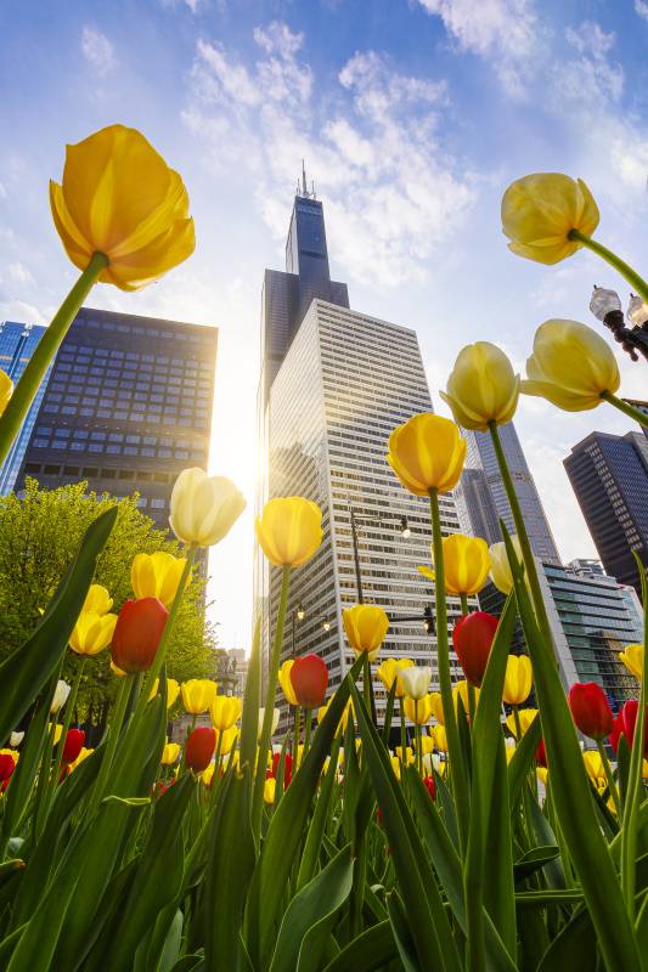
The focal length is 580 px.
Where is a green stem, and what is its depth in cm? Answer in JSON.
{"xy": [444, 677], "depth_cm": 44.6}
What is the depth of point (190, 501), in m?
0.551
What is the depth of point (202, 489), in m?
0.555
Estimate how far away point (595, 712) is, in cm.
58.1
